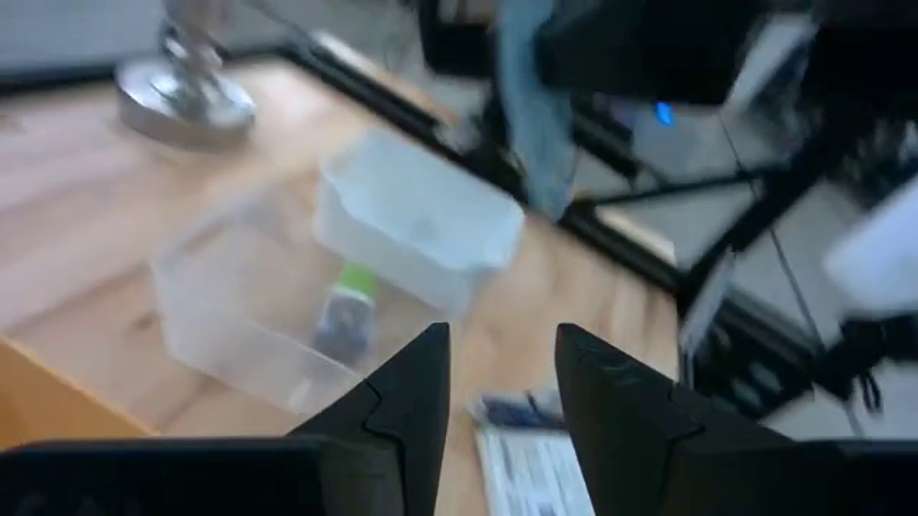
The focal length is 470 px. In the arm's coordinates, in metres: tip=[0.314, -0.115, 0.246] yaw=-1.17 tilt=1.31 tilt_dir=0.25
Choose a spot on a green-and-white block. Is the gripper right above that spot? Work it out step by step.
Green-and-white block: at (344, 304)
Going straight down, the gripper lands: below the image
Gap right in the image ≈ -0.011 m
Gap up in the image ≈ 0.179 m
Image right, in the arm's axes = (cos(yaw), sin(yaw)) = (cos(-1.17), sin(-1.17)) = (0.390, -0.921)
Image up, in the arm's axes = (-sin(yaw), cos(yaw)) = (0.921, 0.390)
Move = gap right × image right + gap up × image up = -0.011 × (0.390, -0.921) + 0.179 × (0.921, 0.390) = (0.161, 0.080) m
Goal = tip + move = (0.314, -0.115) + (0.161, 0.080) = (0.475, -0.035) m
Length of the move = √(0.161² + 0.080²) = 0.180 m
Lined up (within 0.02 m)? 0.180 ≥ 0.02, so no
